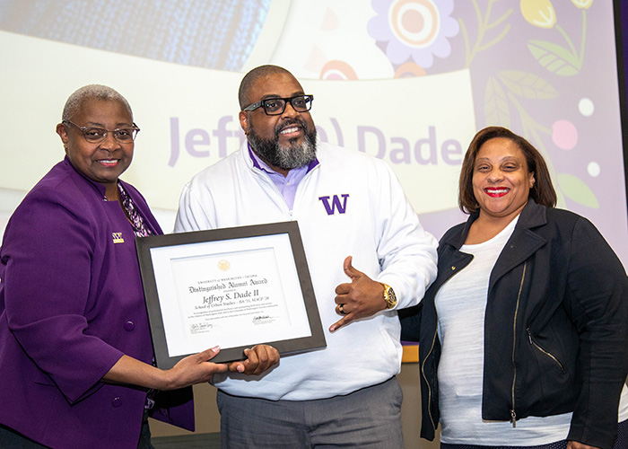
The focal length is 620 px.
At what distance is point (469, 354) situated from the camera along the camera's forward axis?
83.7 inches

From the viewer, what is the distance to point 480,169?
7.58ft

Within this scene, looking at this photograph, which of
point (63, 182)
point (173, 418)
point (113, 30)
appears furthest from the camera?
point (113, 30)

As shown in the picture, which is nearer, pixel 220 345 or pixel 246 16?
pixel 220 345

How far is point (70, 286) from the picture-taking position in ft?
5.57

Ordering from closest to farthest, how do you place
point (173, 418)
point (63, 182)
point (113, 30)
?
point (63, 182) → point (173, 418) → point (113, 30)

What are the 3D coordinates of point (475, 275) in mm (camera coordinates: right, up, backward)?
(570, -179, -2188)

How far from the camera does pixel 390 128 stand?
3.34 metres

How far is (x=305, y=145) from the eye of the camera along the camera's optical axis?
2.17 metres

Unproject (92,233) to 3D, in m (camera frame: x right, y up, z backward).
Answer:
(-0.64, -0.02, -1.78)

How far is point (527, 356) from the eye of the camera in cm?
202

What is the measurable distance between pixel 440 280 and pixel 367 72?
1474mm

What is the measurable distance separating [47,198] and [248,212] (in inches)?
25.9

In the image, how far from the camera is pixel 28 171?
288cm

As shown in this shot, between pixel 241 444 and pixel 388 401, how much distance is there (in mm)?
516

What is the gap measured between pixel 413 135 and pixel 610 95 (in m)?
1.30

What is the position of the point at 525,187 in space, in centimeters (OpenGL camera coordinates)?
(77, 14, -226)

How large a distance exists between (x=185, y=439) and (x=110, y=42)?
2039 mm

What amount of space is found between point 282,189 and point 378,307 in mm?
574

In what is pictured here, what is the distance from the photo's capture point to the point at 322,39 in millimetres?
3262

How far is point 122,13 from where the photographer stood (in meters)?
2.99

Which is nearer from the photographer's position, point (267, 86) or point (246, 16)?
point (267, 86)

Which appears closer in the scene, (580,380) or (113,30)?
(580,380)
